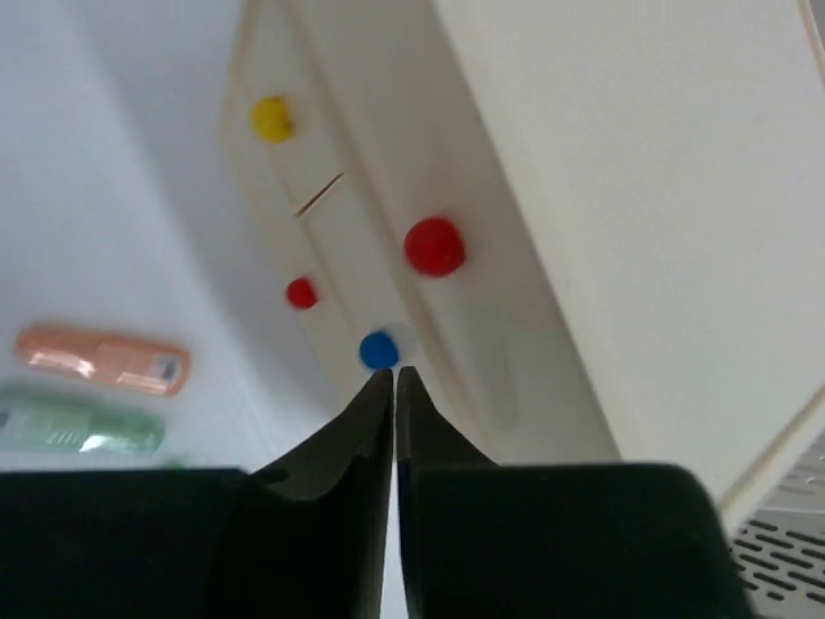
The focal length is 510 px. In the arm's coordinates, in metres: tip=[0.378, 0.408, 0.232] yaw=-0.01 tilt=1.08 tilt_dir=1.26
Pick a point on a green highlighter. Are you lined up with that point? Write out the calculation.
Green highlighter: pixel (39, 419)
Going straight down, the gripper lands at: (256, 381)
Offset right in the picture ≈ -0.111 m
Offset up in the picture ≈ -0.019 m
Picture right, in the arm's axes = (cos(yaw), sin(yaw)) = (cos(-0.01), sin(-0.01)) = (1.000, -0.010)
Picture up, in the arm's axes = (-sin(yaw), cos(yaw)) = (0.010, 1.000)
Move = offset right × picture right + offset up × picture up = -0.111 × (1.000, -0.010) + (-0.019) × (0.010, 1.000) = (-0.111, -0.018) m
Target = tip + move = (0.378, 0.408) + (-0.111, -0.018) = (0.267, 0.390) m
Distance to move = √((-0.111)² + (-0.018)²) = 0.112 m
Lined up (within 0.02 m)? 0.112 ≥ 0.02, so no
